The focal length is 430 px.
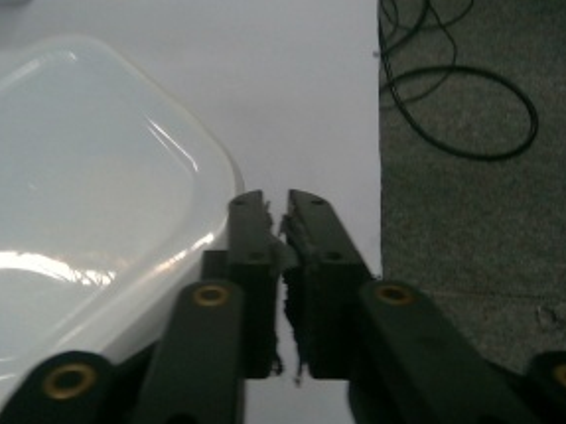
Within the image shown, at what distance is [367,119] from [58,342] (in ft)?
0.574

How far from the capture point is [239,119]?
0.747ft

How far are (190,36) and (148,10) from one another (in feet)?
0.125

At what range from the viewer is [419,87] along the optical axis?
3.937ft

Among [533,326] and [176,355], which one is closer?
[176,355]

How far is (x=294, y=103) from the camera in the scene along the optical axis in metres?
0.231

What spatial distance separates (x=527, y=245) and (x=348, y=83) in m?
0.953

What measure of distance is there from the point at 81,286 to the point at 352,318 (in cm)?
13.3

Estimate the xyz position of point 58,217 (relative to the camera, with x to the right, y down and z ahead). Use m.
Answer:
(-0.104, 0.003, 0.188)

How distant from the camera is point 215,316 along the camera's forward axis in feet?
0.218

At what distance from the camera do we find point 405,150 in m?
1.123

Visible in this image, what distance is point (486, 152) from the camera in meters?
1.122

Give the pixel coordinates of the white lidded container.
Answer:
(40,212)

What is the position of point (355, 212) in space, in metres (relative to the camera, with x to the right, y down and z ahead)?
(0.033, 0.000, 0.203)

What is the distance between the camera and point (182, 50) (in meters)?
0.249

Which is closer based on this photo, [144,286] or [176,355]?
[176,355]

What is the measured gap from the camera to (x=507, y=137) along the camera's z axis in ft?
3.744

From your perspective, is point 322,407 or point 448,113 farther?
point 448,113
